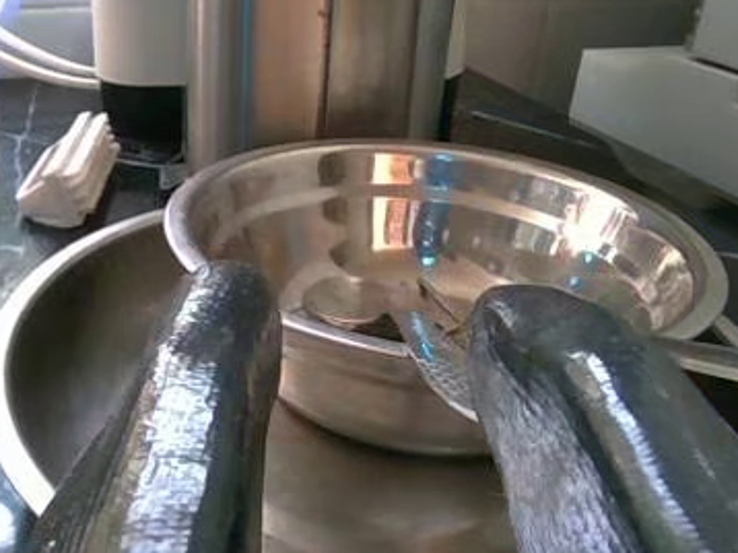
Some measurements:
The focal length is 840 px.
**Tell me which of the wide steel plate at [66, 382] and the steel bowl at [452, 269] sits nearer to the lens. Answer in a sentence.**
Of the wide steel plate at [66, 382] and the steel bowl at [452, 269], the shallower in depth is the wide steel plate.

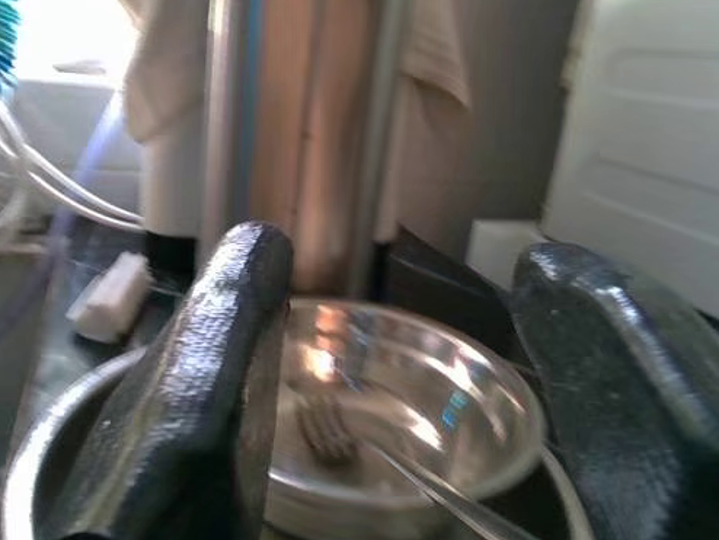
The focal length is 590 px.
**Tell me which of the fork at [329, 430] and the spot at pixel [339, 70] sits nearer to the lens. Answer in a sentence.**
Of the fork at [329, 430] and the spot at pixel [339, 70], the shallower in depth is the fork at [329, 430].

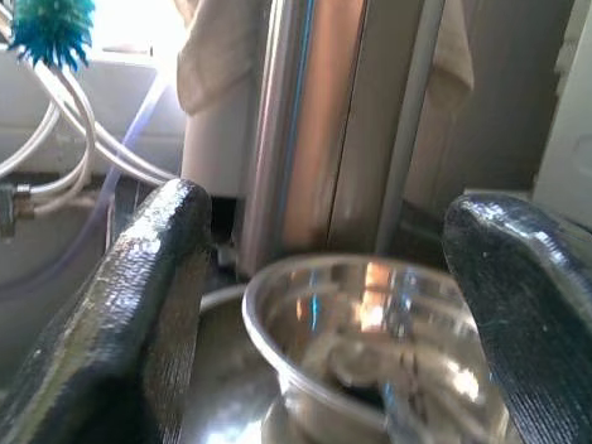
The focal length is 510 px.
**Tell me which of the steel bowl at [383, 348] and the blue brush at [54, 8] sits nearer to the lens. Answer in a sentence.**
Of the steel bowl at [383, 348] and the blue brush at [54, 8], the shallower in depth is the steel bowl.

